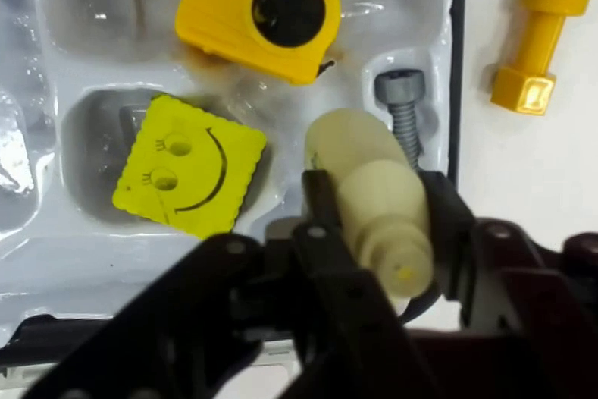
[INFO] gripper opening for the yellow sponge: 1.9 inches
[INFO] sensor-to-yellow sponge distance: 8.8 inches
